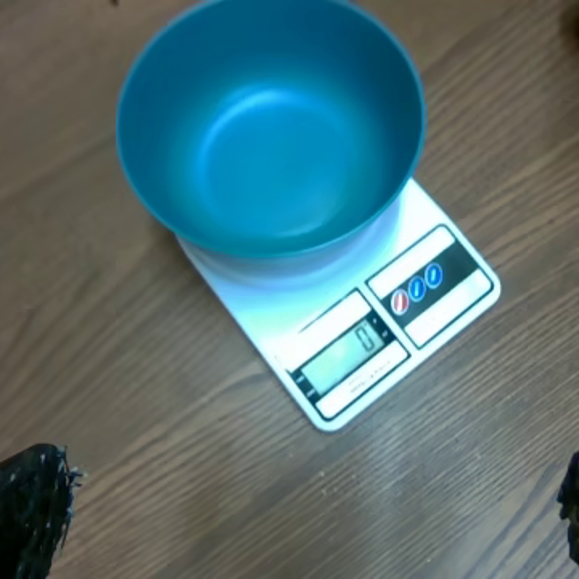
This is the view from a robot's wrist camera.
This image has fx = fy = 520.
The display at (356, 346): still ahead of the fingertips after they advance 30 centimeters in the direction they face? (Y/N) N
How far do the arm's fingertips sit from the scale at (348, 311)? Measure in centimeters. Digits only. 23.8
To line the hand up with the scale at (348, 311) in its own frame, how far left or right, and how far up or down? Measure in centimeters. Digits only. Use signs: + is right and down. (1.5, 8.5)
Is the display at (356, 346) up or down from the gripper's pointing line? down
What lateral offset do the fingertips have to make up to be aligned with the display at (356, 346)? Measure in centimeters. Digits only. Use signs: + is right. 2.0
